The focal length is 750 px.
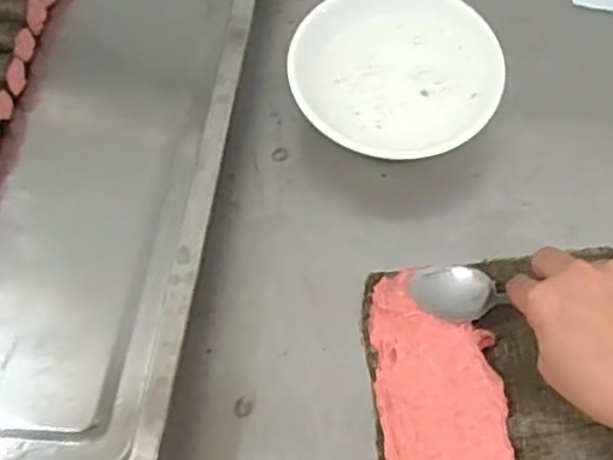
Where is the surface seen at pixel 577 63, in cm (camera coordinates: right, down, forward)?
(21.2, -13.0, 56.0)

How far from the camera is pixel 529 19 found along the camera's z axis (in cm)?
57.8

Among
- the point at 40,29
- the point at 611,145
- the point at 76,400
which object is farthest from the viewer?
the point at 40,29

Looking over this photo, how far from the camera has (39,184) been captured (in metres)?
0.553

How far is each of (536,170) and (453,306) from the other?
0.140 meters

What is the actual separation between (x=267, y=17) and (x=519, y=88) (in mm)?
203

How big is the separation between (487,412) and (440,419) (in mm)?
29

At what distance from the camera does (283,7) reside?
0.595 m

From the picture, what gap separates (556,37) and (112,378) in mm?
405

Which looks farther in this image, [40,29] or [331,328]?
[40,29]

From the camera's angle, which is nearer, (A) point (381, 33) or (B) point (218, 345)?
(B) point (218, 345)

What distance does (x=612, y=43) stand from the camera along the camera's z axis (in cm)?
56.7

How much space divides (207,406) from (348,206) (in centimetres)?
15.7

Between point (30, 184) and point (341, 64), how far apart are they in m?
0.230

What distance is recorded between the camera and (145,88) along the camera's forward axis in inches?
22.69

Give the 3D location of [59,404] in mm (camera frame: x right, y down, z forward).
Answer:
(-143, 103, 476)

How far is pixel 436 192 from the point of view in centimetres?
51.6

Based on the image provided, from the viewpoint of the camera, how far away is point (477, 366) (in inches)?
17.86

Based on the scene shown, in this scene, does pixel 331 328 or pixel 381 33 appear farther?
pixel 381 33

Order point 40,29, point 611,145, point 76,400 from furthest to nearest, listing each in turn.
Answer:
point 40,29, point 611,145, point 76,400

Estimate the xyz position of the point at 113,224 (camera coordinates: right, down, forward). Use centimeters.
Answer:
(-12.6, -0.4, 53.2)

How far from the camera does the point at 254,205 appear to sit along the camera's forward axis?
52.4 cm

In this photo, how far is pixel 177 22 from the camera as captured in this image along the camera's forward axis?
59.5 cm
